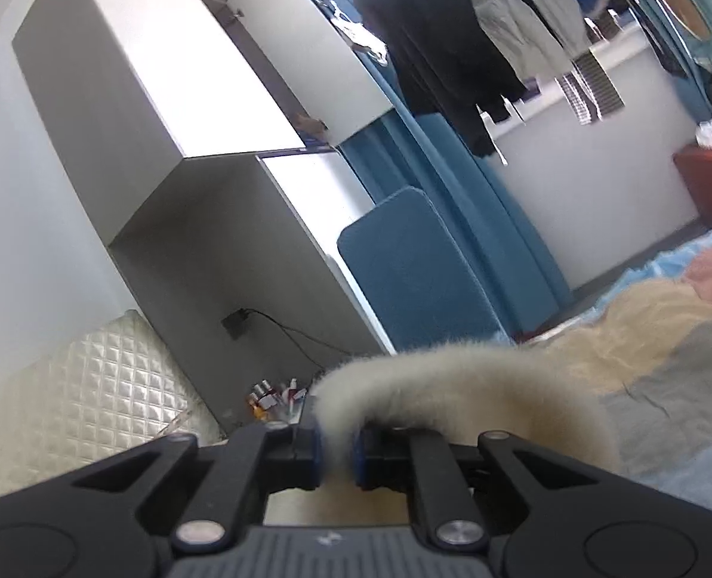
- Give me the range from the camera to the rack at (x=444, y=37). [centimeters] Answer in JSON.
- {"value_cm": 102}
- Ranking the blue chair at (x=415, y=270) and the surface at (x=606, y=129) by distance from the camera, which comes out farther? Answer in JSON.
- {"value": "surface at (x=606, y=129)"}
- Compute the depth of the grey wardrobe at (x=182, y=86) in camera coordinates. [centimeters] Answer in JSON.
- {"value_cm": 122}
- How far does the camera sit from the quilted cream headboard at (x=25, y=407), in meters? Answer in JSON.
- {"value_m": 0.81}
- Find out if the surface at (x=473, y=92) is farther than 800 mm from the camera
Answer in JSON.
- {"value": true}
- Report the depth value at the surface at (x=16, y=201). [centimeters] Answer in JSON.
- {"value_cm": 111}
